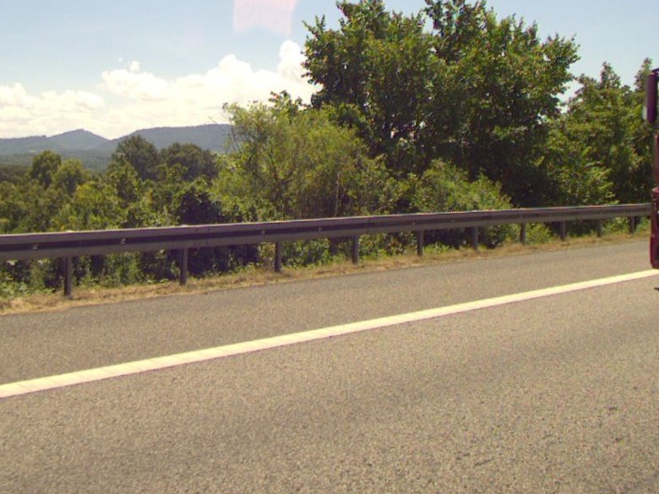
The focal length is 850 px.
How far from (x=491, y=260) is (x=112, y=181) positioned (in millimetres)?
7437

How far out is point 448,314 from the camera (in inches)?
377

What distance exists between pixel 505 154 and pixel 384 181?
239 inches

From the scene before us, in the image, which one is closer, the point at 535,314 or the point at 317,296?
the point at 535,314

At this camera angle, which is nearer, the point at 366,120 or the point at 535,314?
the point at 535,314

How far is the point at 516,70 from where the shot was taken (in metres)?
29.5

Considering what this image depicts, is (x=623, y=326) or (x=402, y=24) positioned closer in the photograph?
(x=623, y=326)

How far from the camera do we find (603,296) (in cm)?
1116

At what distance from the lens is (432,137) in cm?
2790

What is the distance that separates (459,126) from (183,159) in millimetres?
13626

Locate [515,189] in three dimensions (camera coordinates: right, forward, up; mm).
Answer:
(6055, 29844, 1922)

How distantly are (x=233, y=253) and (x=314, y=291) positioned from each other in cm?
547

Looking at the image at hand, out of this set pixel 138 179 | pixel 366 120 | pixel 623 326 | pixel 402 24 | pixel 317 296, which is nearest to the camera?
pixel 623 326

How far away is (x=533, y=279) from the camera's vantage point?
12.7 metres

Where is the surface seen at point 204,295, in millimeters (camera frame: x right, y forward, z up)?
(-1543, 10420, -577)

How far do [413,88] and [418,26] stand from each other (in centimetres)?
232

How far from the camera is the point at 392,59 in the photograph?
26746 millimetres

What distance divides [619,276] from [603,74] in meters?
27.3

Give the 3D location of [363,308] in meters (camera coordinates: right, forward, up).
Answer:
(0.34, 9.73, -0.64)

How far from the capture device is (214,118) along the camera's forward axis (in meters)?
22.5

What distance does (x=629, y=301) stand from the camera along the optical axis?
35.5 feet

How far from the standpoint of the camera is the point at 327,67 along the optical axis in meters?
29.1

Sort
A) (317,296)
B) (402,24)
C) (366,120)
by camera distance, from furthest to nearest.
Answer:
(402,24), (366,120), (317,296)
